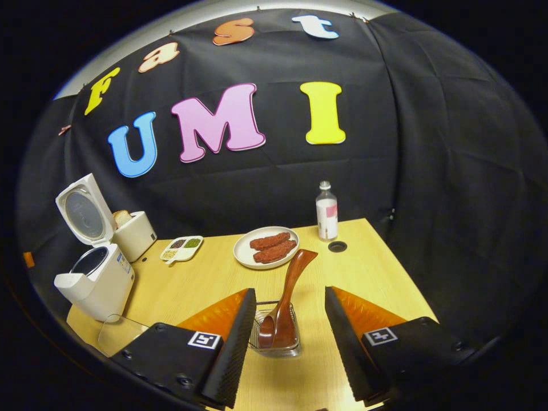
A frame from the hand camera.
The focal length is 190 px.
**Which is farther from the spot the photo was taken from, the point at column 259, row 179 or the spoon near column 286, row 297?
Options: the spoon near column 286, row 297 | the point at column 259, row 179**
the point at column 259, row 179

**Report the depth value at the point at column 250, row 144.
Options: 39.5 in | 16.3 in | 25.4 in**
25.4 in

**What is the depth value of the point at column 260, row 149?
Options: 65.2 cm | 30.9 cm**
65.2 cm

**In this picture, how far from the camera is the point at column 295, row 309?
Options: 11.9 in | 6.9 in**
11.9 in

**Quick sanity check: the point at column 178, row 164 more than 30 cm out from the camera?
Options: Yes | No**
Yes

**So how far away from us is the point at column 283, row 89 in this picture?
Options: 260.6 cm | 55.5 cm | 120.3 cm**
55.5 cm

